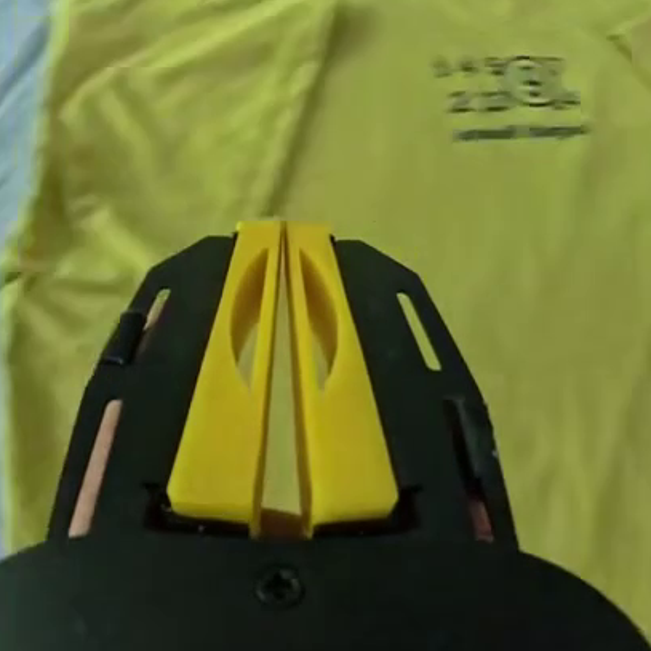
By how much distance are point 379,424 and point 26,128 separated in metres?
0.42

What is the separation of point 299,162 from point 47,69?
0.26 metres

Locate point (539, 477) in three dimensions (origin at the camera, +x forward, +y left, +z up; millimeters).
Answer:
(295, -149, -110)

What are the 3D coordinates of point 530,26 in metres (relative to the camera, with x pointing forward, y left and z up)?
(0.351, -0.210, 0.278)

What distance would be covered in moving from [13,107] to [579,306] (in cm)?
52.0

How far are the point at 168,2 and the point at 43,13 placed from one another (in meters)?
0.16

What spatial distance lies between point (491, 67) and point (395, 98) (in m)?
0.10

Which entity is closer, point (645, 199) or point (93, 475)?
point (93, 475)

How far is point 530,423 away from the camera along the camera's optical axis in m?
0.30

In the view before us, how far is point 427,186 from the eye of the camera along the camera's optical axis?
32.3 centimetres

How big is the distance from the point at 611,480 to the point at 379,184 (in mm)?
283

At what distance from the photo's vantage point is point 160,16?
1.092 feet

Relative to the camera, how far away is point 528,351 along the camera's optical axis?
307mm

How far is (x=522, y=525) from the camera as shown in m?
0.29

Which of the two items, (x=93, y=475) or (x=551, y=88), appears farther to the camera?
(x=551, y=88)

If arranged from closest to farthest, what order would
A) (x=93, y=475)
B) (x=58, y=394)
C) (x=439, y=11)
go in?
(x=93, y=475)
(x=58, y=394)
(x=439, y=11)

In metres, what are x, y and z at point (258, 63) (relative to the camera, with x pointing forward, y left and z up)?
(0.323, 0.053, 0.213)

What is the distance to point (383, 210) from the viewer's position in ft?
1.05

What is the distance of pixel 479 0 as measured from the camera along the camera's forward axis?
35.3 cm

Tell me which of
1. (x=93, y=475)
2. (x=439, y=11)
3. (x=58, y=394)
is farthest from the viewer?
(x=439, y=11)

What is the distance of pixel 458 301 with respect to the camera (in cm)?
31.1

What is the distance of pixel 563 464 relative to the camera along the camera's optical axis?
29.6cm

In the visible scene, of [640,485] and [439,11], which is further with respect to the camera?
[439,11]
